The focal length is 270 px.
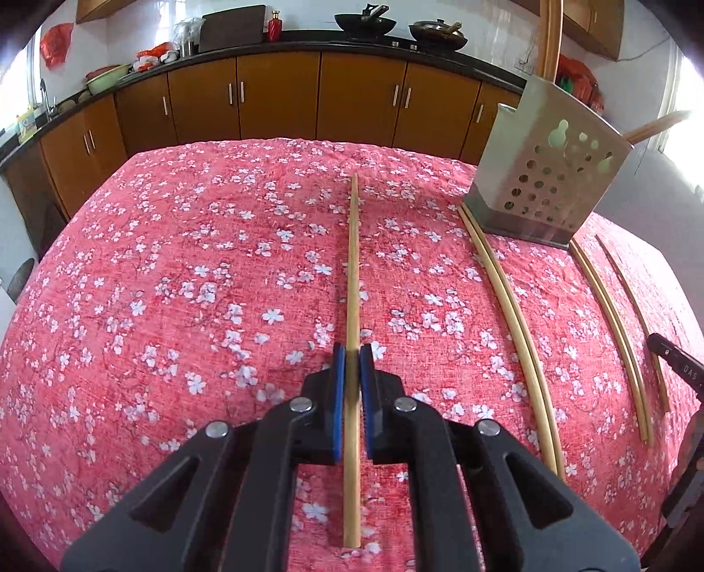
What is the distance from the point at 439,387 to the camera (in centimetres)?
12.3

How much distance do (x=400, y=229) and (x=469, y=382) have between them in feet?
0.388

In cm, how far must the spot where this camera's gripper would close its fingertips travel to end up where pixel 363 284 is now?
4.7

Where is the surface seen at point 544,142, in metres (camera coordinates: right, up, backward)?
(0.139, 0.105, -0.137)

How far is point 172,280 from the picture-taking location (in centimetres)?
14.2

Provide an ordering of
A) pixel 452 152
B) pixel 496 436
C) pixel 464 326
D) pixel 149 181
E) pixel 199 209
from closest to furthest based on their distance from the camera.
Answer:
pixel 496 436 < pixel 464 326 < pixel 199 209 < pixel 149 181 < pixel 452 152

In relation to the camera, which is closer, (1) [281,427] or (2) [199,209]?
(1) [281,427]

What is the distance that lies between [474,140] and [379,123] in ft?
1.644

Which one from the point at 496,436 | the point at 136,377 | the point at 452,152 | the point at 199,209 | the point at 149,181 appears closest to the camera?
the point at 496,436

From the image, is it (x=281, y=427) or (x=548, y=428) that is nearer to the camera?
(x=281, y=427)

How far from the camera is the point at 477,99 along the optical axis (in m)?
0.961

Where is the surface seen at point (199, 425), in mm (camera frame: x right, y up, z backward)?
(-68, -62, -96)

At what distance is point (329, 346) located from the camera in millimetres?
131

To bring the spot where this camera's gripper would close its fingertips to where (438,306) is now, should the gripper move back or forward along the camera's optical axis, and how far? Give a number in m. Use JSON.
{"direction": "forward", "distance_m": 0.023}

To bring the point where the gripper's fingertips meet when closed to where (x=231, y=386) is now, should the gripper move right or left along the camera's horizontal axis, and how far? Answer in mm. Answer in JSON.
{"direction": "left", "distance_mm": 55}

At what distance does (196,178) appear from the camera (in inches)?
8.57

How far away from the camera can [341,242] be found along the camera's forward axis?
0.179 metres

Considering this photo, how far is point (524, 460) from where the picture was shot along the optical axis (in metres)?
0.050

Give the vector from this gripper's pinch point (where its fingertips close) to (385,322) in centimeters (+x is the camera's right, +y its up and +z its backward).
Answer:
(1.8, 1.6, -1.3)

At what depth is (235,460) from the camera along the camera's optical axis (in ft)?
0.198

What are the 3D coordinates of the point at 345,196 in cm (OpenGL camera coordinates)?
(-0.5, 7.4, -21.4)

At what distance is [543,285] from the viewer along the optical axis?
7.04 inches

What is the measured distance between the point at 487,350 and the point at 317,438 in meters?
0.113

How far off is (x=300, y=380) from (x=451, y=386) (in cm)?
7.5

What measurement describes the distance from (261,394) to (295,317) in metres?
0.045

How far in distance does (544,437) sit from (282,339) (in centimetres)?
15.3

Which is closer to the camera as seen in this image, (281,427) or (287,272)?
(281,427)
